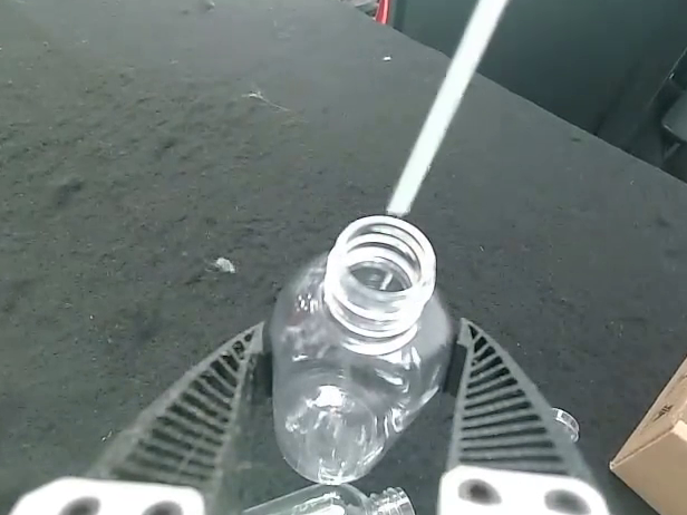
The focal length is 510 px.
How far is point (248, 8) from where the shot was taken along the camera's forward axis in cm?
46.8

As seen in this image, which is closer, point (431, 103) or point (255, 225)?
point (255, 225)

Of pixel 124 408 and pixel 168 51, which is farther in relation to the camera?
pixel 168 51

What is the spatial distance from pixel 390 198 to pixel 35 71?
0.283 metres

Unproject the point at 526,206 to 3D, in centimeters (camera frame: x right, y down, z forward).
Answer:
(12.3, -3.4, 34.4)

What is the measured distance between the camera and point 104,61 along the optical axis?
1.284ft

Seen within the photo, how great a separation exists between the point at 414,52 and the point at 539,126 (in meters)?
0.130

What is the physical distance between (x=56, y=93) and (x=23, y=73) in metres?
0.039

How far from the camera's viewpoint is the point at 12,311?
25.7 centimetres

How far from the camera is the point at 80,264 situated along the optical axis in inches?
10.94

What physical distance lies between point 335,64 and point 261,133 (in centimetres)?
11.4

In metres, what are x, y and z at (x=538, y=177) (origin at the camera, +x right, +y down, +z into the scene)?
(0.138, -0.057, 0.364)

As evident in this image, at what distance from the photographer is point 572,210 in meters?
0.347

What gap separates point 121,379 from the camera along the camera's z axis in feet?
0.799

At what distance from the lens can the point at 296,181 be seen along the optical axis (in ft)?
1.093

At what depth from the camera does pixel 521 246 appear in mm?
321

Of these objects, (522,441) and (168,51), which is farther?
(168,51)
